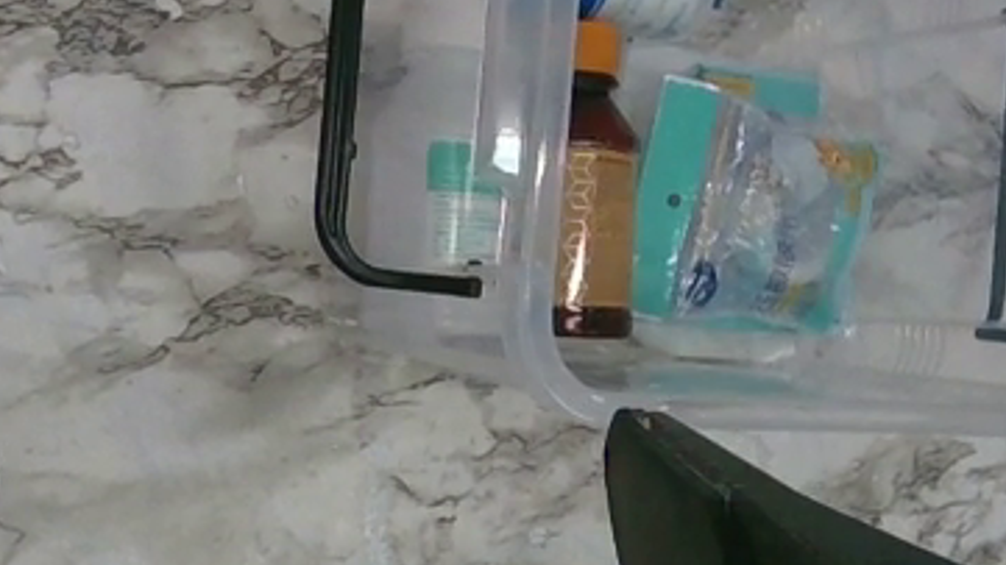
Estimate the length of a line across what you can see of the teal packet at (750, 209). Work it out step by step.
Physical size: about 7.3 cm
Edges: (721, 326), (774, 115)
Apparent size = sqrt((774 - 721)^2 + (326 - 115)^2) = 218 px
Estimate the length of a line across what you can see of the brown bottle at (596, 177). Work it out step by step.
Physical size: about 10.0 cm
Edges: (591, 338), (601, 21)
Apparent size = sqrt((601 - 591)^2 + (338 - 21)^2) = 317 px
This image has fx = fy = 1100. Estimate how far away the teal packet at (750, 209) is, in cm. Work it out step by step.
Distance = focal length * physical size / apparent size = 1100 * 7.3 / 218 = 36.8 cm
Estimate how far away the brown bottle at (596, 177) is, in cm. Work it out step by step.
Distance = focal length * physical size / apparent size = 1100 * 10.0 / 317 = 34.7 cm
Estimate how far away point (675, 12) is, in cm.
36.0
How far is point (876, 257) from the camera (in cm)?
44.6
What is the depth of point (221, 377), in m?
0.331
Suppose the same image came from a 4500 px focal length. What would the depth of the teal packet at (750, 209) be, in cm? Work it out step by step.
Distance = focal length * physical size / apparent size = 4500 * 7.3 / 218 = 150.7 cm
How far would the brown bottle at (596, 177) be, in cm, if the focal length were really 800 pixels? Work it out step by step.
Distance = focal length * physical size / apparent size = 800 * 10.0 / 317 = 25.2 cm
